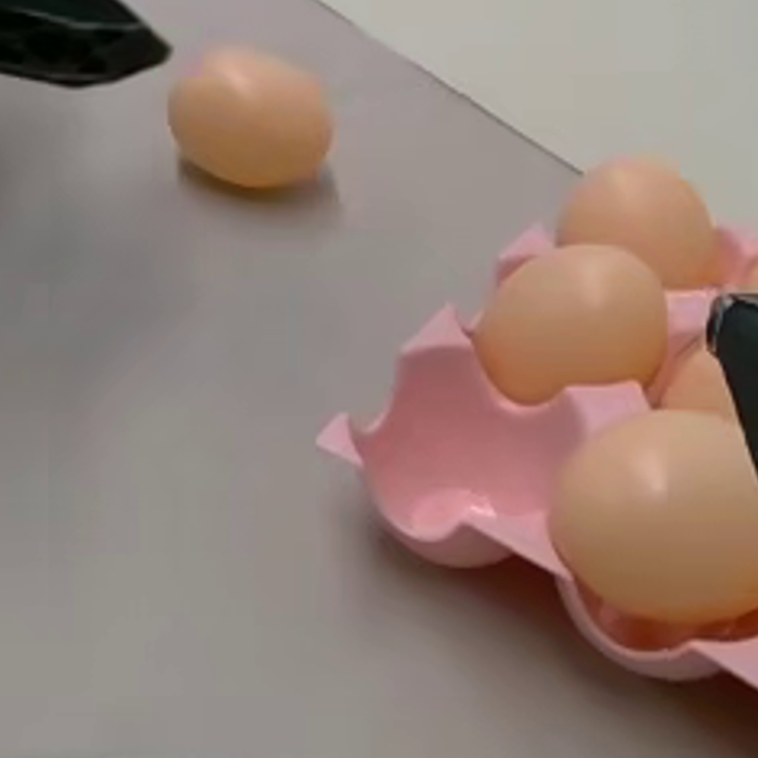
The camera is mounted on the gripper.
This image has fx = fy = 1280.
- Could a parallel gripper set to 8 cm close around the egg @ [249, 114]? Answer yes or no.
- Yes
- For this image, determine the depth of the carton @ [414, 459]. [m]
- Roughly 0.279 m.
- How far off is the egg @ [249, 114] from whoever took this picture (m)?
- The egg @ [249, 114] sits about 0.364 m away.
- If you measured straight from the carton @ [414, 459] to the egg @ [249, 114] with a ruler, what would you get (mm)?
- It comes to 124 mm.
